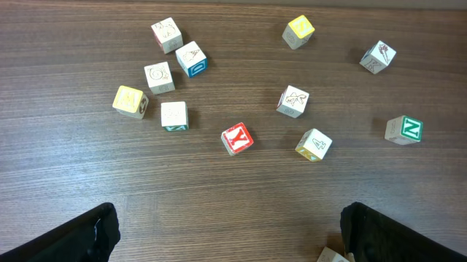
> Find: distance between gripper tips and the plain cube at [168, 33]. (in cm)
28.7 centimeters.
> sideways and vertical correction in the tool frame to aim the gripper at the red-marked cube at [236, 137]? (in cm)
0.3 centimeters right, then 6.2 centimeters down.
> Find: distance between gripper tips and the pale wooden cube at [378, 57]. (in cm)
34.9 centimeters.
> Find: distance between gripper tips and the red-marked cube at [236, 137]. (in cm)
19.8 centimeters.
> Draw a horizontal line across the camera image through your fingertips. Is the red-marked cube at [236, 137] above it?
Yes.
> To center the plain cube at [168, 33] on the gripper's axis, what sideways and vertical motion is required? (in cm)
8.8 centimeters left, then 5.1 centimeters up.
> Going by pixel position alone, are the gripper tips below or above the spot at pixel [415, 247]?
Above.
